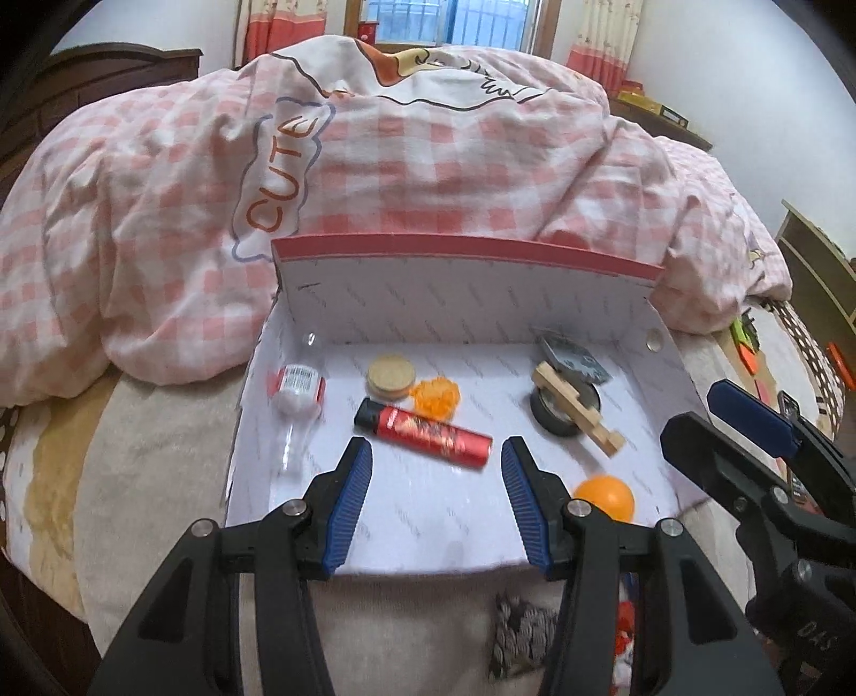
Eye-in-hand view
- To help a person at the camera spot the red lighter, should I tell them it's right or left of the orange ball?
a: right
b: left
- b
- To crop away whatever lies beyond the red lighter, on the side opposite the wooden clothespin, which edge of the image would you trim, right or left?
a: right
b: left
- b
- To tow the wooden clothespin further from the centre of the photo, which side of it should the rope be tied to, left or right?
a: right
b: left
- a
